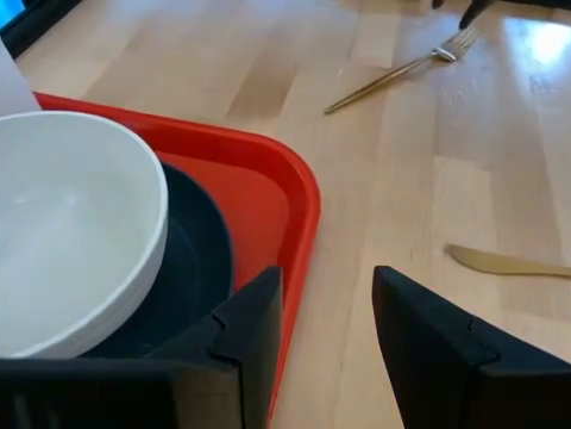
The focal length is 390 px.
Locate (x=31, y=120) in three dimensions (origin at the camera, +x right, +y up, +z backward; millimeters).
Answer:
(-151, 55, -225)

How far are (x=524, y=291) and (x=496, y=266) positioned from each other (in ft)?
0.07

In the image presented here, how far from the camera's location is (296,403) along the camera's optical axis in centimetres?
21.4

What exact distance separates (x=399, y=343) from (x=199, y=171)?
254mm

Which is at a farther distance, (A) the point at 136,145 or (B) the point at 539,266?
(B) the point at 539,266

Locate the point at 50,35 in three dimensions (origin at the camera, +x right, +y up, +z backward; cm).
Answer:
(-26.4, 20.1, -42.5)

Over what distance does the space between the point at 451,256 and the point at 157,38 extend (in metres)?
0.38

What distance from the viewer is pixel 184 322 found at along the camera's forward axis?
0.22 metres

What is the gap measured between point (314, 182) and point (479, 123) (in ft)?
0.65

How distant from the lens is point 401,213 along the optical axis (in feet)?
0.98

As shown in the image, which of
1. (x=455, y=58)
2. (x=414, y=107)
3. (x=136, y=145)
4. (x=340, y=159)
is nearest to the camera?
(x=136, y=145)

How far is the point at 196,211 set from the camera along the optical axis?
255mm

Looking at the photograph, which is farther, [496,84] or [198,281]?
[496,84]

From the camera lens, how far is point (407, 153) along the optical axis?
0.34m

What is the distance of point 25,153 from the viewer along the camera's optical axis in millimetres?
231

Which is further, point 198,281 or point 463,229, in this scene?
point 463,229

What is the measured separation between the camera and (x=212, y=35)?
44.3cm

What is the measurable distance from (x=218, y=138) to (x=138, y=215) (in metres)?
0.11

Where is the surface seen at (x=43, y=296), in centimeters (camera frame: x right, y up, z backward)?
(-13.9, -4.7, -21.7)

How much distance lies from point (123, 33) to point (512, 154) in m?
0.43

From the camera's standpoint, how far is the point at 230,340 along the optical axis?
64 millimetres

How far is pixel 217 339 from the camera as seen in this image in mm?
65

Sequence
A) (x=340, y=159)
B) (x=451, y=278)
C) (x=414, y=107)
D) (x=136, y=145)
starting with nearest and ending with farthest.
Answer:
(x=136, y=145) < (x=451, y=278) < (x=340, y=159) < (x=414, y=107)
